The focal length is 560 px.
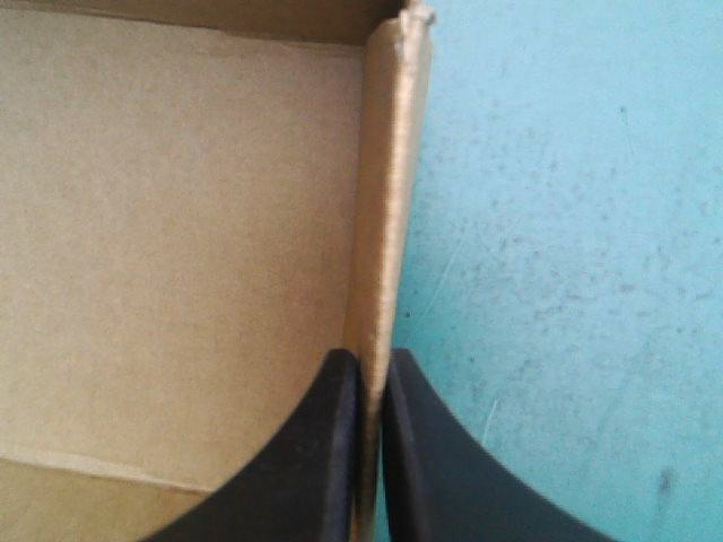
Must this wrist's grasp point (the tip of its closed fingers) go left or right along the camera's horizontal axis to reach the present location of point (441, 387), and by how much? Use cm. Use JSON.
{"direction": "right", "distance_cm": 3.0}

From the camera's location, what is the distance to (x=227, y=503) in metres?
0.067

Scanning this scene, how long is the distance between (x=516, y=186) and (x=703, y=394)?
0.344ft

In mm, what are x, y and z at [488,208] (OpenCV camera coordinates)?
(49, -14, 215)

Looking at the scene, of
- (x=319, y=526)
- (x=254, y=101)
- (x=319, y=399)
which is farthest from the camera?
(x=254, y=101)

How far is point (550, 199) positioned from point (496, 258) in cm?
3.0

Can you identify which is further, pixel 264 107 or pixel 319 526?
pixel 264 107

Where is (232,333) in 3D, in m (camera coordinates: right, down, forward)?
(-0.045, 0.031, 0.197)

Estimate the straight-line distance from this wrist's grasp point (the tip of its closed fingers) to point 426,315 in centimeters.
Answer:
9.7

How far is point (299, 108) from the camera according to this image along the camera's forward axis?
181 millimetres

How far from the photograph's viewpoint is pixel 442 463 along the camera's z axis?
0.077 m

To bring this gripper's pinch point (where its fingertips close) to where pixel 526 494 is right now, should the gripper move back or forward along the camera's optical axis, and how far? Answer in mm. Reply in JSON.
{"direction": "back", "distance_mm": 53}

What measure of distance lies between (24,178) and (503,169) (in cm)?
17.1

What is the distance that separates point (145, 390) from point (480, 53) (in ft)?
0.580

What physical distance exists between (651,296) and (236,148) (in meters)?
0.161

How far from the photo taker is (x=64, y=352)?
0.204 meters

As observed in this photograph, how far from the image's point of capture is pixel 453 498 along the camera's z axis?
0.224 feet

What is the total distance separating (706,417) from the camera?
0.696ft

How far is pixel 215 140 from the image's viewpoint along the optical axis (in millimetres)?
184

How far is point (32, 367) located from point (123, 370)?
3.5 cm

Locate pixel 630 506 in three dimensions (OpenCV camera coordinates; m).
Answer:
(0.103, 0.099, 0.214)

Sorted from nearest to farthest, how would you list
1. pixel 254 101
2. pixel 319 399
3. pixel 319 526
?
pixel 319 526, pixel 319 399, pixel 254 101

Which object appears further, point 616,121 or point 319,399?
point 616,121

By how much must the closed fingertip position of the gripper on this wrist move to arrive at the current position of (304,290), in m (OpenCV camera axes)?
(-0.021, -0.016, 0.070)

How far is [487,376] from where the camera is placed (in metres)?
0.216

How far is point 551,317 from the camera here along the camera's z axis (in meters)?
0.214
